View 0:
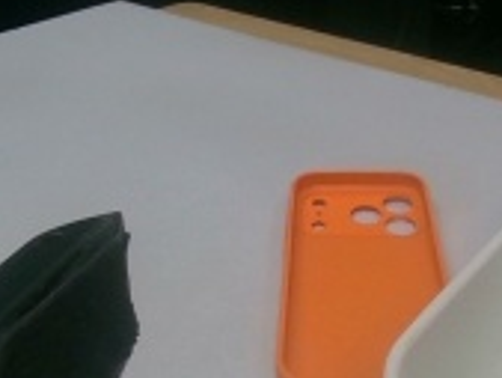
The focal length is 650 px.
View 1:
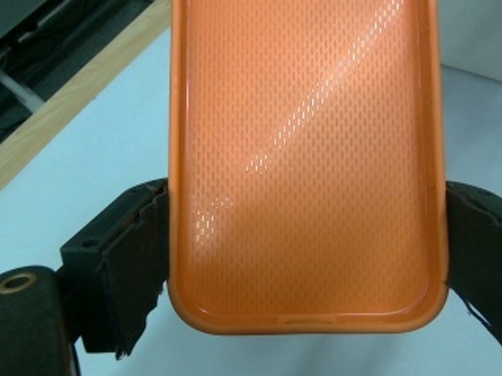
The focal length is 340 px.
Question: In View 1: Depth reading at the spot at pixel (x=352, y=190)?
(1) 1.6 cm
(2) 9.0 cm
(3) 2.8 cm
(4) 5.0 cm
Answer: (2)

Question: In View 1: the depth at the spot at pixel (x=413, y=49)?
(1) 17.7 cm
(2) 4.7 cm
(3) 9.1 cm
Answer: (3)

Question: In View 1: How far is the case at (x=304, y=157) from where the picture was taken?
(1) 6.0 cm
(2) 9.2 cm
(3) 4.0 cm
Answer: (2)

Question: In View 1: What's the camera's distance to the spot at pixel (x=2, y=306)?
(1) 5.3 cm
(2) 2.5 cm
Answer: (1)

